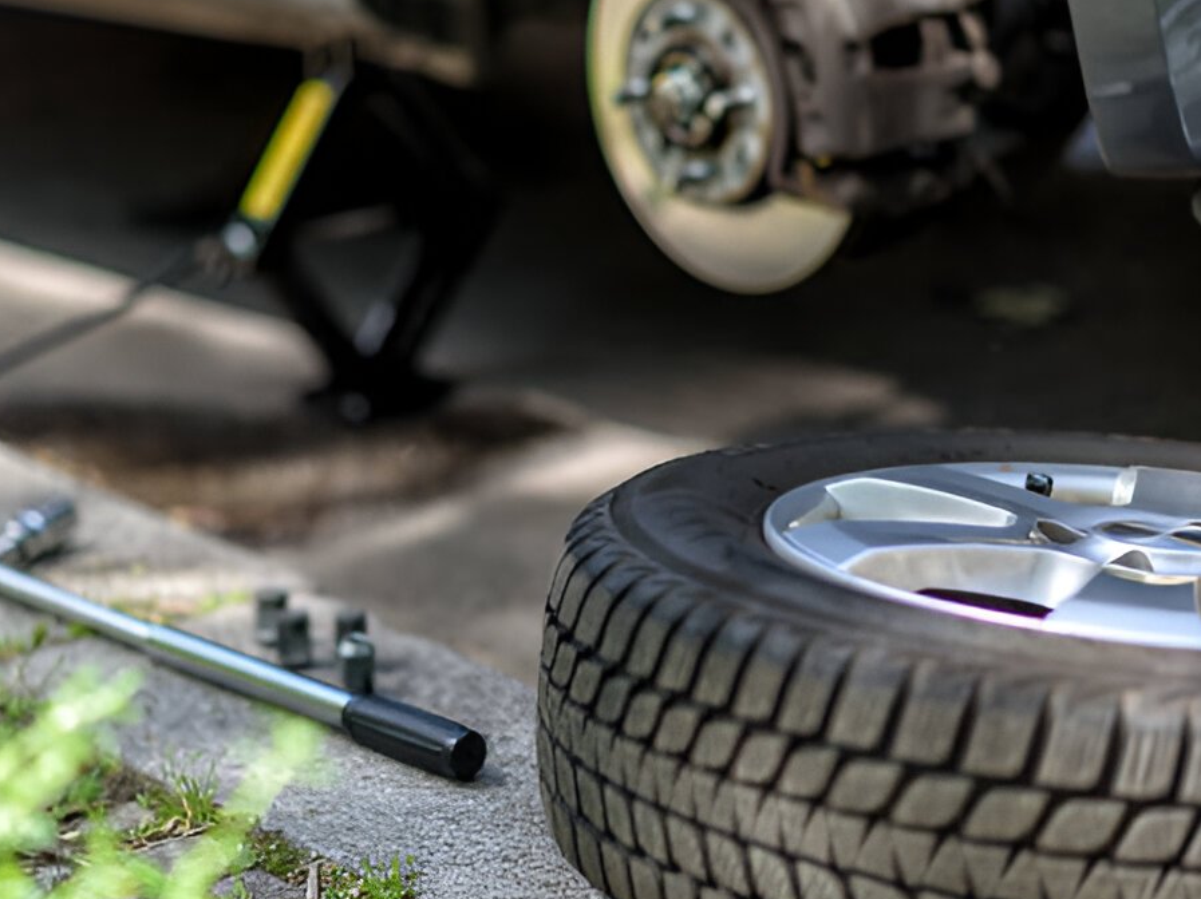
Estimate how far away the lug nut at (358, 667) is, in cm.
249.4
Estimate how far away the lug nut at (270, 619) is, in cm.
263.4
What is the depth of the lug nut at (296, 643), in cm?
258.6
